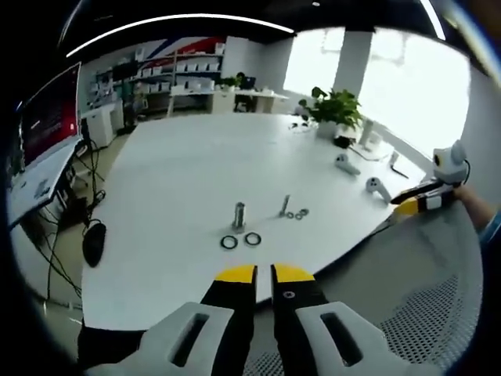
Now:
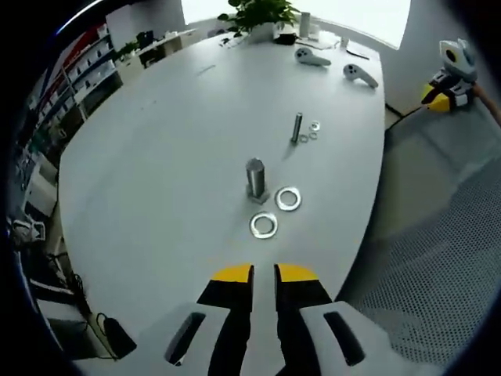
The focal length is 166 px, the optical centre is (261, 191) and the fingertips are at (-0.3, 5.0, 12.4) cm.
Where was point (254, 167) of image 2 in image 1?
[239, 204]
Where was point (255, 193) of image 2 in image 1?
[236, 225]
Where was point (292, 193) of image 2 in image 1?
[258, 236]
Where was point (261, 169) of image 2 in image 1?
[241, 208]
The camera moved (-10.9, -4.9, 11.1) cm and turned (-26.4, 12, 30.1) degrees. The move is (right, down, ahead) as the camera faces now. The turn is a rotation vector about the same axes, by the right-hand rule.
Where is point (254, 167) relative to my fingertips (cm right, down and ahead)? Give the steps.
Match in image 1: (239, 204)
Lens distortion: small
Corrected for the turn = (239, 204) rotated by (26.4, -12, -30.1) degrees = (190, 147)
Parallax in x = 190 - 254 = -64 px
Pixels from centre = 190 - 261 = -71 px
Depth = (focal length · move right - pixels from centre · move ahead) / parallax = (166 · (-10.9) - (-71) · 11.1) / (-64) = (-1809.4 - (-788.1)) / (-64) = -1021.3 / (-64) = 16.0 cm
Right of the camera = (x - centre x) · depth / focal length = (254 - 261) · 16.0 / 166 = -0.7 cm
Down from the camera = (y - centre y) · depth / focal length = (167 - 191) · 16.0 / 166 = -2.3 cm
From the fingertips = (right, down, depth) - fingertips = (-0.7, -2.3, 16.0) - (-0.3, 5.0, 12.4) = (-0.4, -7.3, 3.6) cm
Between the fingers? no
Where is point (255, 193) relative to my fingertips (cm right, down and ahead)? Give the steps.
Match in image 1: (236, 225)
Lens distortion: small
Corrected for the turn = (236, 225) rotated by (26.4, -12, -30.1) degrees = (201, 168)
Parallax in x = 201 - 255 = -54 px
Pixels from centre = 201 - 261 = -60 px
Depth = (focal length · move right - pixels from centre · move ahead) / parallax = (166 · (-10.9) - (-60) · 11.1) / (-54) = (-1809.4 - (-666)) / (-54) = -1143.4 / (-54) = 21.2 cm
Right of the camera = (x - centre x) · depth / focal length = (255 - 261) · 21.2 / 166 = -0.8 cm
Down from the camera = (y - centre y) · depth / focal length = (193 - 191) · 21.2 / 166 = 0.3 cm
From the fingertips = (right, down, depth) - fingertips = (-0.8, 0.3, 21.2) - (-0.3, 5.0, 12.4) = (-0.5, -4.7, 8.8) cm
Between the fingers? no
